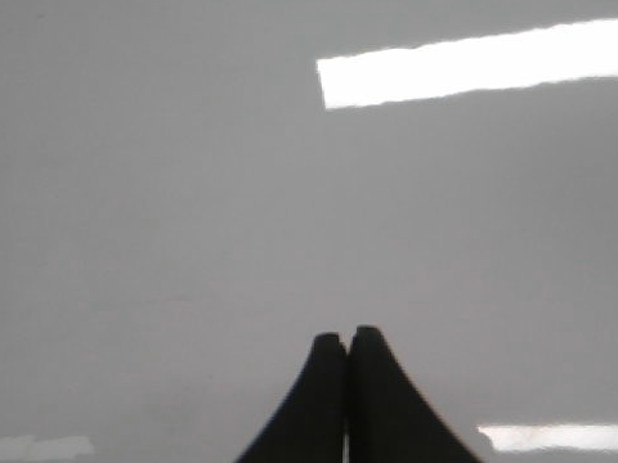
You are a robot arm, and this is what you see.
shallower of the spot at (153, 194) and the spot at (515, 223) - the spot at (515, 223)
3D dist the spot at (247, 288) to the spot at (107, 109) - 0.11 meters
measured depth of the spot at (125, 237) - 0.28 meters
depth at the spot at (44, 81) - 0.31 meters
